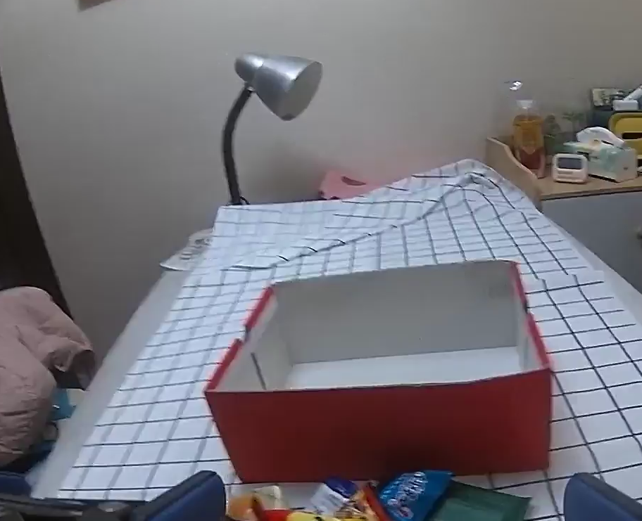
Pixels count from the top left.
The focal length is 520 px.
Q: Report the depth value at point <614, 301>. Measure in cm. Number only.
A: 62.4
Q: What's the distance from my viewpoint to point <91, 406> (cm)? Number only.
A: 65.0
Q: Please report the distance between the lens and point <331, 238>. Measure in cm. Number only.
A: 104.7
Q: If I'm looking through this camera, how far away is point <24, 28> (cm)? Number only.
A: 120.9
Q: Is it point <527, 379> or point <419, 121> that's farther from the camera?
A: point <419, 121>
